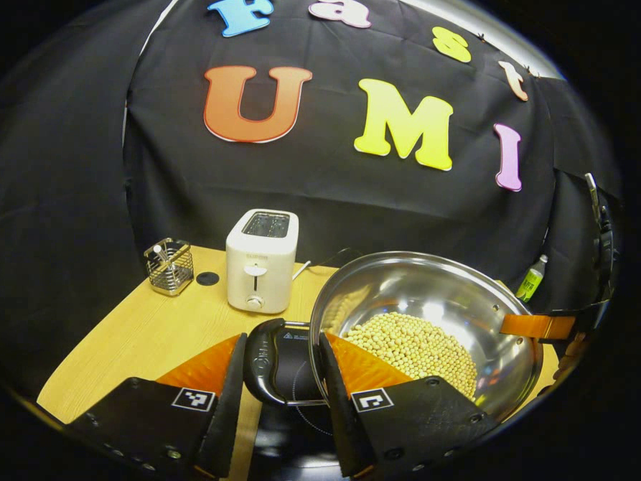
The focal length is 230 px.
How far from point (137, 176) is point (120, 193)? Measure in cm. Roughly 8.0 centimeters
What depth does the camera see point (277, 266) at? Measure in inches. Roughly 13.8 inches
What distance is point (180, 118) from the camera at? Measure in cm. Roughly 45.9 centimeters
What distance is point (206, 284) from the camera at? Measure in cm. Roughly 42.8 centimeters
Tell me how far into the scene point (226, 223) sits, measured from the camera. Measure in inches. Roughly 24.0 inches
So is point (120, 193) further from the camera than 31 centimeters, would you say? Yes
